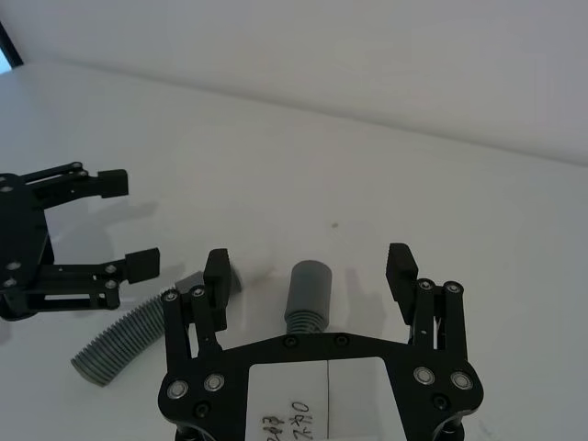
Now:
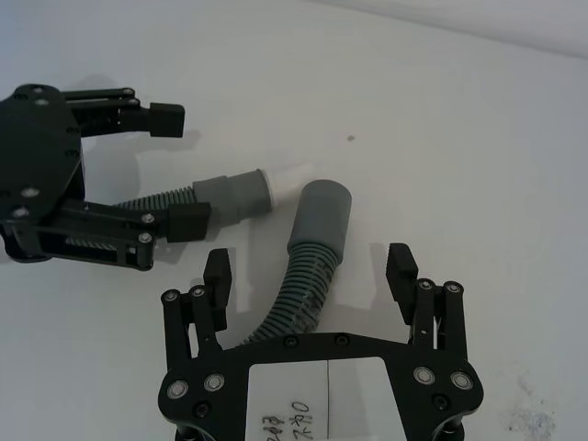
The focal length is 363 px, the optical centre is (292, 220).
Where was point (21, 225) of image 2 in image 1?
moved
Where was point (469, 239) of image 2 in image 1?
hidden
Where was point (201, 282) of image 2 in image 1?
hidden
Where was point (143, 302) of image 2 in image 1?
hidden
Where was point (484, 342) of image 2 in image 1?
hidden
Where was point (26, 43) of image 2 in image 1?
hidden
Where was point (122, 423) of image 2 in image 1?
out of view
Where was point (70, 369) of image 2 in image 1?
out of view
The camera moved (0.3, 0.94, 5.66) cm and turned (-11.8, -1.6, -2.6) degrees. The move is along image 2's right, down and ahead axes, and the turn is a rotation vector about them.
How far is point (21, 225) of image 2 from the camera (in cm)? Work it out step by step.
Match in image 1: it moved, so can't triangulate
Depth by eye ≈ 11.7 cm
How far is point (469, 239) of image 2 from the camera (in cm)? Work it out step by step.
Match in image 1: hidden, so can't triangulate
Depth by eye ≈ 16.2 cm
